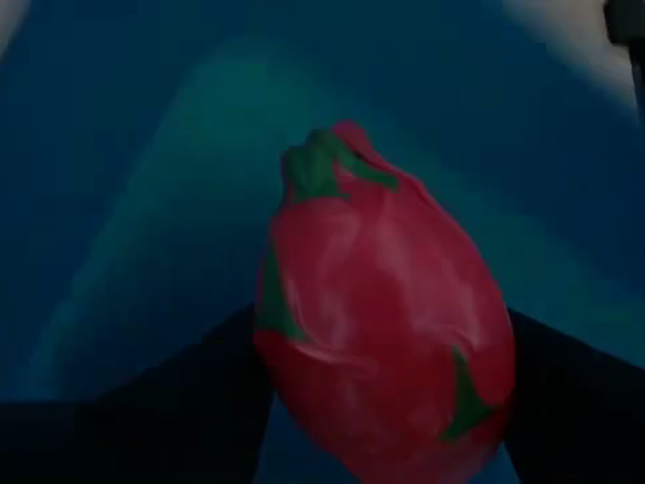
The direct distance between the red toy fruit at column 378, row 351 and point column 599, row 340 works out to 18.5 cm.
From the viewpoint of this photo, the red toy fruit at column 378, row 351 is 7.2 cm away.
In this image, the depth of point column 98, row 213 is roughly 13.1 cm.
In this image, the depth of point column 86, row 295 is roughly 12.6 cm.
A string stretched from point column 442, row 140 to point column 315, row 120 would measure 5.9 cm.
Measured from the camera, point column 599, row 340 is 20.5 cm away.
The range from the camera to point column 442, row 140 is 18.6 cm.
